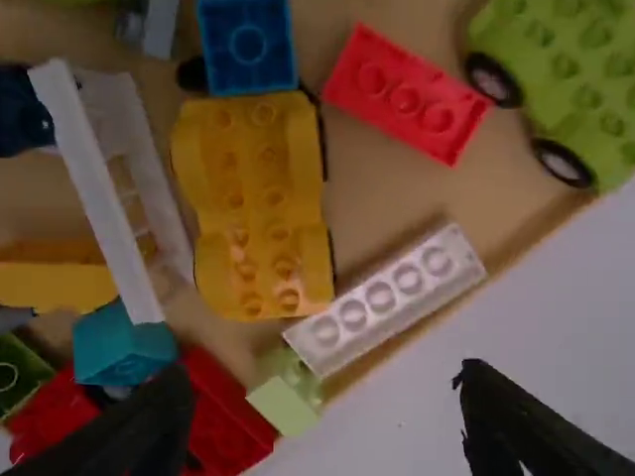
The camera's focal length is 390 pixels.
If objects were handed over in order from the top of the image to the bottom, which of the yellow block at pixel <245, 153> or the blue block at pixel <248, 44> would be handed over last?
the yellow block
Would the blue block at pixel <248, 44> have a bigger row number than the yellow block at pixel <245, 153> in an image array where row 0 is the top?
no
